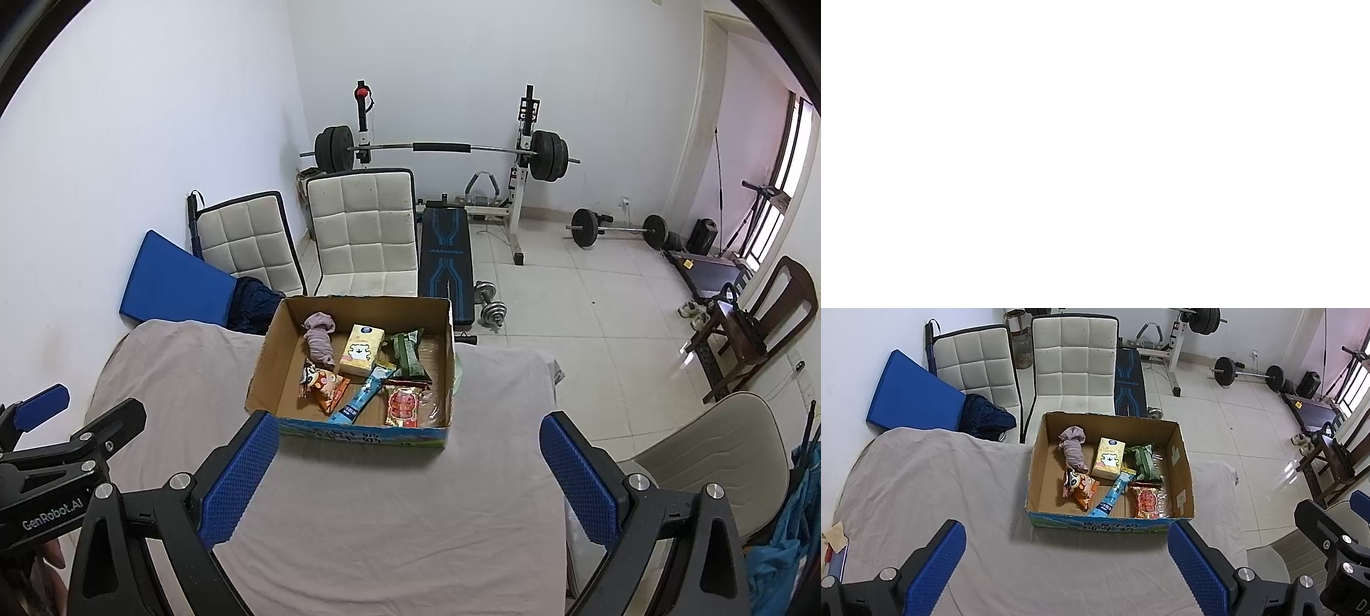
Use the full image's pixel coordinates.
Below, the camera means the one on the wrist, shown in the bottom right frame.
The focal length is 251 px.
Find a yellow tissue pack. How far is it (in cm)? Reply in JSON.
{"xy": [1108, 458], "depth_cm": 56.7}
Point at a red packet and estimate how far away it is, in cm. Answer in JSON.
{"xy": [1147, 502], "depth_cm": 52.4}
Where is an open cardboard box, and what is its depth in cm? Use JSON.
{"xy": [1037, 465], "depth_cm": 55.8}
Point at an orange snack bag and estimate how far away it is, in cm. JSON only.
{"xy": [1080, 487], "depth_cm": 54.7}
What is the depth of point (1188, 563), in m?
0.09
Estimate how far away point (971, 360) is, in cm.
101.5
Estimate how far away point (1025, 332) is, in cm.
183.7
